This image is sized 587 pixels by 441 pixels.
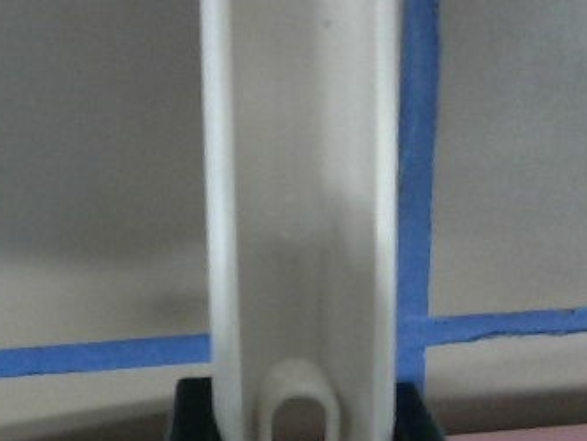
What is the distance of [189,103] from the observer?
20.4 centimetres

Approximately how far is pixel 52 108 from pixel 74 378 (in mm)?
76

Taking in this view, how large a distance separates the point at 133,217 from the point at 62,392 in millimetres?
56

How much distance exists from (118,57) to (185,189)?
1.47 inches

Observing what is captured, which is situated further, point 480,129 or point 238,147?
point 480,129

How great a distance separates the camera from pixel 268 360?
0.481ft

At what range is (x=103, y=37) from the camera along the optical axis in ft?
0.644

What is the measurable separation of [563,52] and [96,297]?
0.136 m

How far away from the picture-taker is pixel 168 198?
211 millimetres

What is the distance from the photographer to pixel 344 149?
0.481 feet

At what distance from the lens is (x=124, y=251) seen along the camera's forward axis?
214mm

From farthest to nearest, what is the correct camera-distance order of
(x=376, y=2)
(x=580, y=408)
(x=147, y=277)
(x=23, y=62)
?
(x=580, y=408) > (x=147, y=277) > (x=23, y=62) > (x=376, y=2)

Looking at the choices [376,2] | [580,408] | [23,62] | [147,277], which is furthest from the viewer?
[580,408]

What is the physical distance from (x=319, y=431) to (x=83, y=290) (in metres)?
0.087

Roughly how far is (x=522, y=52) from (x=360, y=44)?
0.081m

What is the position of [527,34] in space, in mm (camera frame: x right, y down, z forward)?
(58, -46, 208)

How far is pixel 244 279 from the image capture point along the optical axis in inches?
5.76

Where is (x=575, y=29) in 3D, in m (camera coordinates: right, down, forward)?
(0.070, -0.048, 0.209)

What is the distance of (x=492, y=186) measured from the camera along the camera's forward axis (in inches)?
8.66

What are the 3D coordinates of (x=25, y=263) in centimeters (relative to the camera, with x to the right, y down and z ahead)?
(-7.1, 1.1, 21.2)

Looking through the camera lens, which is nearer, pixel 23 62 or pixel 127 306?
pixel 23 62

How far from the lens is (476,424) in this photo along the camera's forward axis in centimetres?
24.4

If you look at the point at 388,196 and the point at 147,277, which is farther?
the point at 147,277
